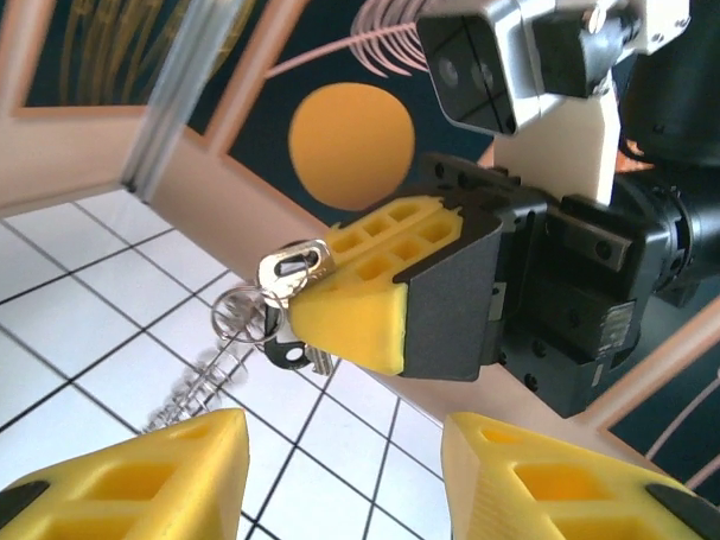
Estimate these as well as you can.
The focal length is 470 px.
[INFO] the black-headed key @ 285,353 from gripper fingertips: 74 millimeters.
[INFO] the silver key @ 294,266 from gripper fingertips: 68 millimeters.
